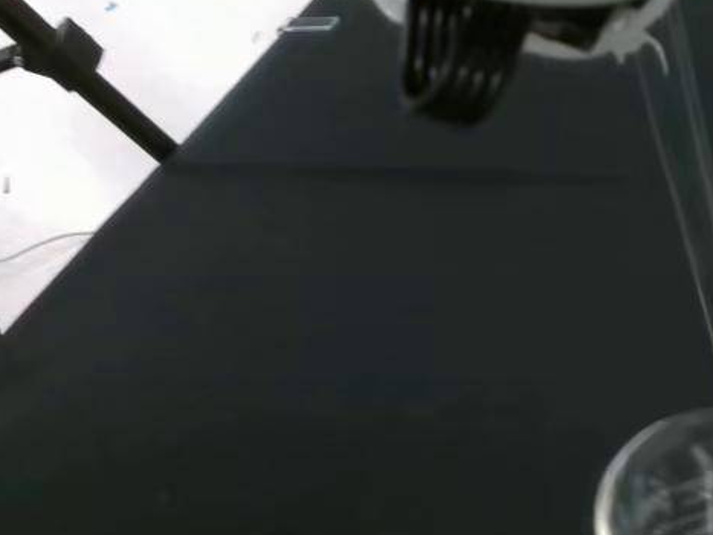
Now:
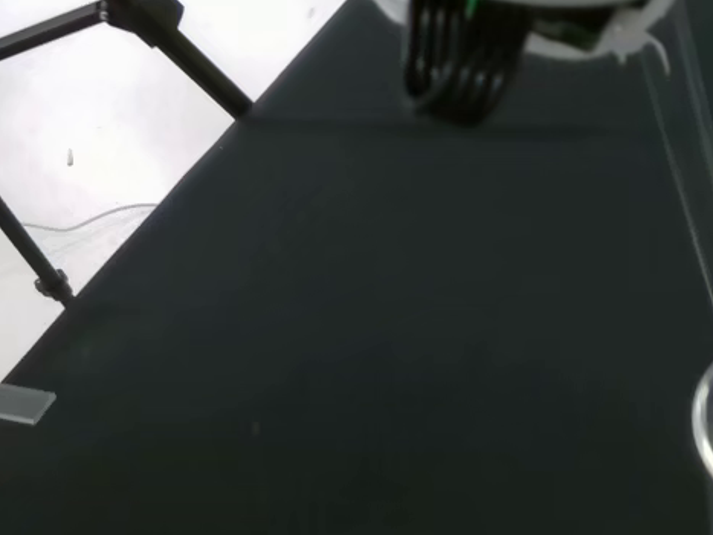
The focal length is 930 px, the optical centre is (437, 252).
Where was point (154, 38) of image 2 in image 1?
[72, 83]
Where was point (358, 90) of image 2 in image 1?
[285, 134]
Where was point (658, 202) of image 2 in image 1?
[584, 253]
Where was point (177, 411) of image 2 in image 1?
[86, 483]
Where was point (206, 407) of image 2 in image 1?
[117, 477]
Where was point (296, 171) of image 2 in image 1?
[220, 220]
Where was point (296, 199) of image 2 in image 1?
[219, 250]
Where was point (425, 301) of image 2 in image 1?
[347, 360]
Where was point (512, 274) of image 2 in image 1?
[436, 330]
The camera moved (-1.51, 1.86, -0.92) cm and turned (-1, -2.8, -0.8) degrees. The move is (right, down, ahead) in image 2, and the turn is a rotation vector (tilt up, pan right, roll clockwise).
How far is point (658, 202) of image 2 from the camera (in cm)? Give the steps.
Same point in image 1: (584, 253)
Lens distortion: small
Corrected for the turn = (584, 253) rotated by (1, 2.8, 0.8) degrees = (631, 239)
Parallax in y = 239 − 202 = 37 px
Pixels from centre = 239 − 252 = -13 px
Depth = (focal length × move down − pixels from centre × move ahead) / parallax = (930 × 1.86 − (-13) × (-0.92)) / 37 = (1729.8 − 11.96) / 37 = 1717.84 / 37 = 46.4 cm
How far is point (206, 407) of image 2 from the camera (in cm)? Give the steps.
Same point in image 1: (117, 477)
Lens distortion: small
Corrected for the turn = (117, 477) rotated by (1, 2.8, 0.8) degrees = (165, 452)
Parallax in y = 452 − 407 = 45 px
Pixels from centre = 452 − 252 = 200 px
Depth = (focal length × move down − pixels from centre × move ahead) / parallax = (930 × 1.86 − 200 × (-0.92)) / 45 = (1729.8 − (-184)) / 45 = 1913.8 / 45 = 42.5 cm
